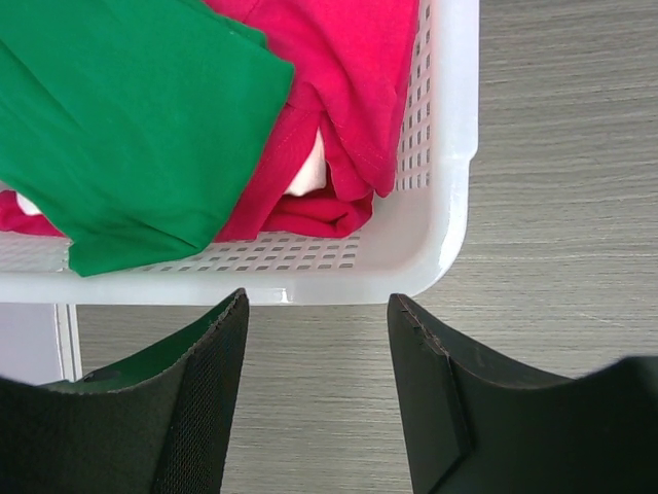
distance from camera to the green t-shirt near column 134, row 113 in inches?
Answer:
7.3 inches.
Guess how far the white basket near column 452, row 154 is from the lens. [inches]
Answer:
6.5 inches.
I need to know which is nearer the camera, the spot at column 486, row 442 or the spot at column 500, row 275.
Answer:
The spot at column 486, row 442.
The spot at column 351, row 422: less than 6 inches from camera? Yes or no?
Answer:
No.
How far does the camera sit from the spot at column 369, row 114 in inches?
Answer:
7.7 inches.
